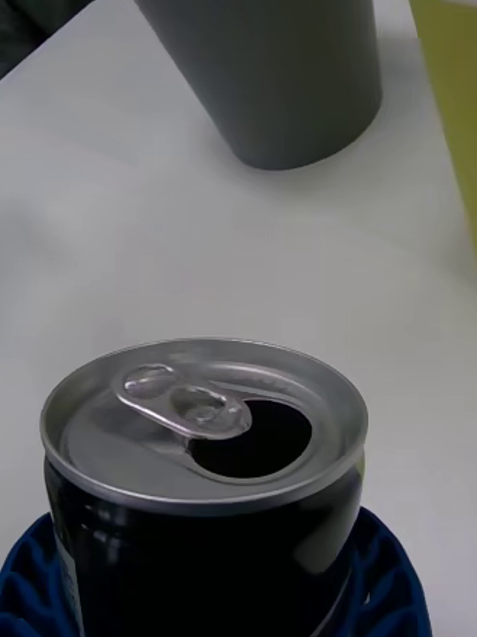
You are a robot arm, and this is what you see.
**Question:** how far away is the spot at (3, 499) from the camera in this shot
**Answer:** Roughly 16.9 inches.

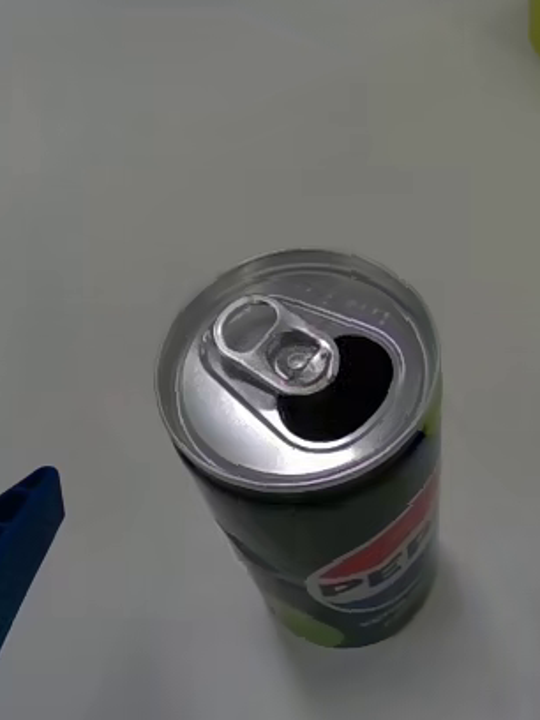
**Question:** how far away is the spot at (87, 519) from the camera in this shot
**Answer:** Roughly 8.8 inches.

